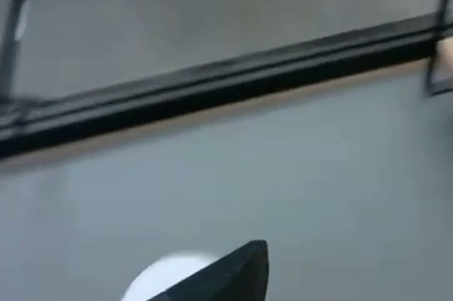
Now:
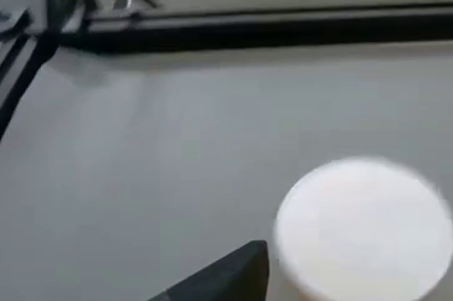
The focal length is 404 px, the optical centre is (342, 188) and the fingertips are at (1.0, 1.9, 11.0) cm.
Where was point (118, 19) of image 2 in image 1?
[1, 128]
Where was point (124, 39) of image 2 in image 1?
[9, 145]
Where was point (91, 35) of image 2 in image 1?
out of view
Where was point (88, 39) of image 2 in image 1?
out of view
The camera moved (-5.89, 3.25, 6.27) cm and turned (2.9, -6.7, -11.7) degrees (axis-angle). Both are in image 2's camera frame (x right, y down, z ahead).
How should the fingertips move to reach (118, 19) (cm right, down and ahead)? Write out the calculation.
Same point in image 1: (1, 128)
Lens distortion: small
With the camera's turn undone = (1, 128) rotated by (-2.9, 6.7, 11.7) degrees = (92, 96)
Parallax in y = 96 - 19 = 77 px
Pixels from centre = 96 - 188 = -92 px
Depth = (focal length * move down - pixels from centre * move ahead) / parallax = (404 * 3.25 - (-92) * 6.27) / 77 = (1313 - (-576.84)) / 77 = 1889.84 / 77 = 24.5 cm
Right of the camera ≈ -13.8 cm
Down from the camera ≈ -10.4 cm
From the fingertips = (right, down, depth) - fingertips = (-13.8, -10.4, 24.5) - (1.0, 1.9, 11.0) = (-14.8, -12.3, 13.5) cm
Would the fingertips close on that exact spot? no
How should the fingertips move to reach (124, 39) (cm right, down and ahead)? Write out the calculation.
Same point in image 1: (9, 145)
Lens distortion: small
With the camera's turn undone = (9, 145) rotated by (-2.9, 6.7, 11.7) degrees = (95, 112)
Parallax in y = 112 - 39 = 73 px
Pixels from centre = 112 - 188 = -76 px
Depth = (focal length * move down - pixels from centre * move ahead) / parallax = (404 * 3.25 - (-76) * 6.27) / 73 = (1313 - (-476.52)) / 73 = 1789.52 / 73 = 24.5 cm
Right of the camera ≈ -13.4 cm
Down from the camera ≈ -9.2 cm
From the fingertips = (right, down, depth) - fingertips = (-13.4, -9.2, 24.5) - (1.0, 1.9, 11.0) = (-14.4, -11.1, 13.5) cm
Would the fingertips close on that exact spot? no
